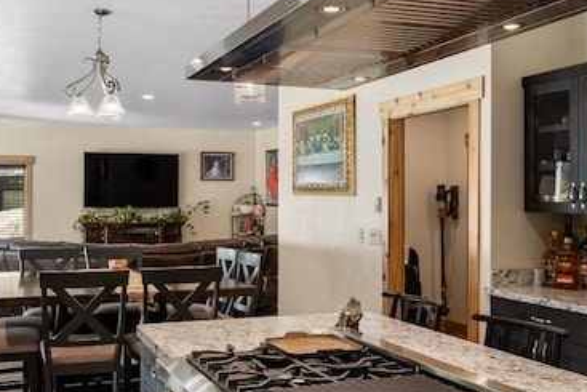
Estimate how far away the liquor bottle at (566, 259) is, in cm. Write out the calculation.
Endpoints: (565, 235), (564, 288)
Actual span ≈ 29.6 cm
Apparent span = sqrt((565 - 564)^2 + (288 - 235)^2) = 53 px
Focal length ≈ 720 px
Depth = focal length * actual span / apparent span = 720 * 29.6 / 53 = 402.1 cm
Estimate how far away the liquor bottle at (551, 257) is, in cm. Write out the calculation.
Endpoints: (554, 229), (547, 285)
Actual span ≈ 31.9 cm
Apparent span = sqrt((554 - 547)^2 + (285 - 229)^2) = 56 px
Depth = focal length * actual span / apparent span = 720 * 31.9 / 56 = 410.1 cm
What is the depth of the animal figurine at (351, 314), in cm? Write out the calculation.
Endpoints: (355, 297), (347, 329)
Actual span ≈ 11.3 cm
Apparent span = sqrt((355 - 347)^2 + (329 - 297)^2) = 33 px
Depth = focal length * actual span / apparent span = 720 * 11.3 / 33 = 246.5 cm
